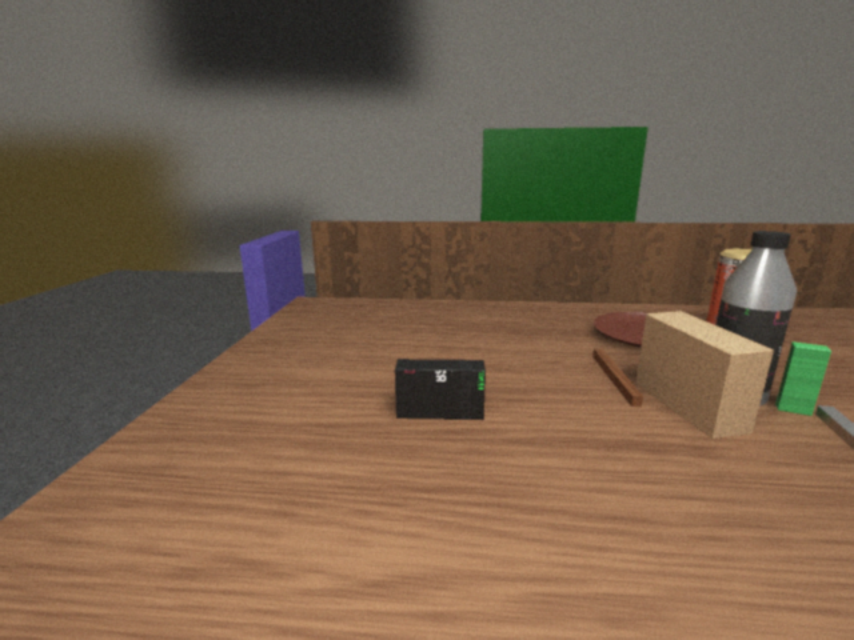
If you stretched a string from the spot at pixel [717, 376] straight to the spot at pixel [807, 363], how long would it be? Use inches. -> approx. 4.5 inches
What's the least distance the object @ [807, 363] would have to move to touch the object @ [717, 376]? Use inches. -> approx. 2.4 inches
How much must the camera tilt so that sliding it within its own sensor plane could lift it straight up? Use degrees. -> approx. 19 degrees
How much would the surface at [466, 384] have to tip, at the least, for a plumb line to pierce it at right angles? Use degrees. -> approx. 90 degrees
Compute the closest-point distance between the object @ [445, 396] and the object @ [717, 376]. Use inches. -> approx. 7.3 inches
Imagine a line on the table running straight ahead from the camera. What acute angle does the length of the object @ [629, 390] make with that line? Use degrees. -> approx. 2 degrees
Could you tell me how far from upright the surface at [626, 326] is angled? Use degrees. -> approx. 88 degrees
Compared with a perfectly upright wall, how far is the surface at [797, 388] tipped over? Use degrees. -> approx. 0 degrees
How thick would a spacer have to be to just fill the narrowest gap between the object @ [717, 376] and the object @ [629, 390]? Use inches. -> approx. 0.6 inches
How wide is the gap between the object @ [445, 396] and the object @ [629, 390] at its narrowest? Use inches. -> approx. 6.0 inches
